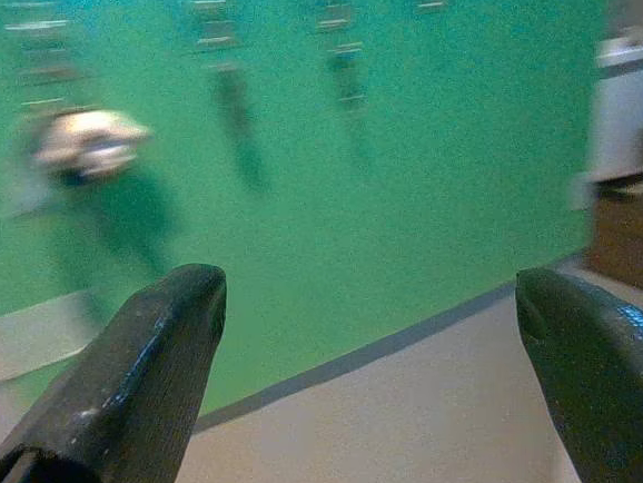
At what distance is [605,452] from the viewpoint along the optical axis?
68 millimetres

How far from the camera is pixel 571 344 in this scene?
0.258 ft

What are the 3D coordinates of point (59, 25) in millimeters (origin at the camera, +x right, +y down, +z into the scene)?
(-150, -124, 265)

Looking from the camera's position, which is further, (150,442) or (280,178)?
(280,178)

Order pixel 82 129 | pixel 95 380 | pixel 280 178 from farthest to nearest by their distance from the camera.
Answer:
pixel 280 178, pixel 82 129, pixel 95 380

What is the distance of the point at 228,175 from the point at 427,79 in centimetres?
19.2

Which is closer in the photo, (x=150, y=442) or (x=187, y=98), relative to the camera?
(x=150, y=442)

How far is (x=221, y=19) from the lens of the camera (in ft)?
0.999

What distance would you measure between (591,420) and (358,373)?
1.305 ft

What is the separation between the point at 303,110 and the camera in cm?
34.6

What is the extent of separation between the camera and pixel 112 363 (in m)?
0.063

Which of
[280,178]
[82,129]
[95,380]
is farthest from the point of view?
[280,178]

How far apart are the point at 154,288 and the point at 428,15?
370mm

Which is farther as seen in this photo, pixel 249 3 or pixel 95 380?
pixel 249 3

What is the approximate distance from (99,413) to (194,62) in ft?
0.944

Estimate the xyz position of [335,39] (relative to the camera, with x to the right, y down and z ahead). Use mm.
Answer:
(11, -152, 342)

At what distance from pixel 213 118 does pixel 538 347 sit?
27.7 centimetres

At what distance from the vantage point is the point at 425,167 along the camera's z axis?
16.24 inches

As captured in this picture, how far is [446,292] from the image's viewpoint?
471 mm

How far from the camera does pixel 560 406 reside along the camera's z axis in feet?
0.264

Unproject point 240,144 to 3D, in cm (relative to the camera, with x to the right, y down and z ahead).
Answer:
(-5.8, -7.0, 33.0)

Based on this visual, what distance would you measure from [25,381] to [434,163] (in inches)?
14.38

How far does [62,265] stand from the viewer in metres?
0.298
